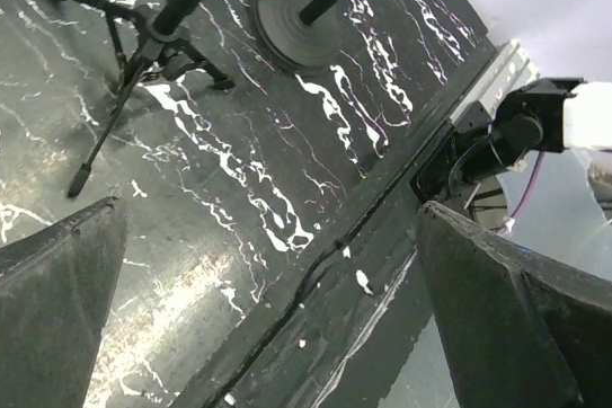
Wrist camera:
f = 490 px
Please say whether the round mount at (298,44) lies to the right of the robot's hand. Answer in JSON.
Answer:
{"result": true}
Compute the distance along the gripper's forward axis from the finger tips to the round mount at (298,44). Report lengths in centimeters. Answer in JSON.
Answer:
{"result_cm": 31.4}
